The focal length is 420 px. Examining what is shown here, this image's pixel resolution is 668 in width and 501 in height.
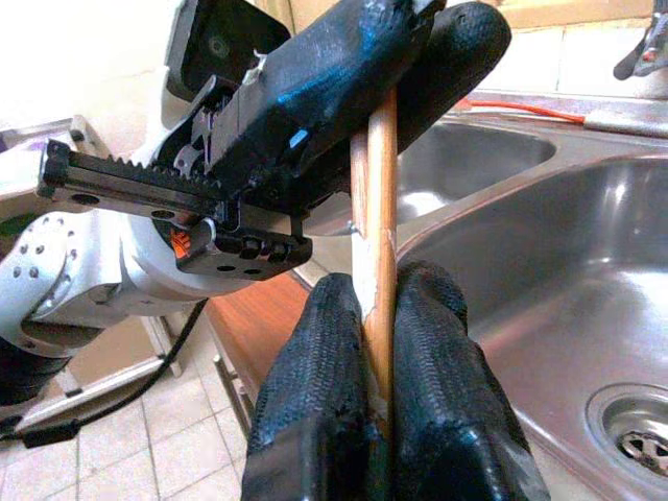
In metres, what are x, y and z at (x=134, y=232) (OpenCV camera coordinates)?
(-0.071, -0.005, 0.151)

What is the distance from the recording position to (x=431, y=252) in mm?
389

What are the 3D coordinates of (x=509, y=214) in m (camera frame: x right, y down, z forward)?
(0.181, -0.034, 0.431)

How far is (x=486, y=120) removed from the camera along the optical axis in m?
0.65

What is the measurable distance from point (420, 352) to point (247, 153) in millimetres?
66

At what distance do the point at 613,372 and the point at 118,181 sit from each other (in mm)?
453

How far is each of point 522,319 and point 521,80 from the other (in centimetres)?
40.2

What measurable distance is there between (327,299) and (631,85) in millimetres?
610

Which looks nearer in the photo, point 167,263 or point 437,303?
point 437,303

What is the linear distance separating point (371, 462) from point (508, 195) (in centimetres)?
41.1

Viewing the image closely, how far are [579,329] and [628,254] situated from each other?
0.11m

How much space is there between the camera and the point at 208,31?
15.9 centimetres

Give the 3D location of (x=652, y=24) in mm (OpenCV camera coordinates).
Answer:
(332, -231, 438)

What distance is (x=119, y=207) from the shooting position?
0.366 ft

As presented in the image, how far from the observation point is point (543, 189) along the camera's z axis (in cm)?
44.1

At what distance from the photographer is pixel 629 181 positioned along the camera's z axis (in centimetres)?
44.4

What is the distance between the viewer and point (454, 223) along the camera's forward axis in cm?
40.0

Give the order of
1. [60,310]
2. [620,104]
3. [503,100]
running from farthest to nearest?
[503,100], [620,104], [60,310]

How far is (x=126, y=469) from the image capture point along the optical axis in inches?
43.13

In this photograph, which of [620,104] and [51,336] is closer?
[51,336]

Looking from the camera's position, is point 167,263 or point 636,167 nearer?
point 167,263

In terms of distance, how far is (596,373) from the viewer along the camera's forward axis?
0.40 meters

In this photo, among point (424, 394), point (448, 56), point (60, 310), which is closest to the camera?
point (424, 394)
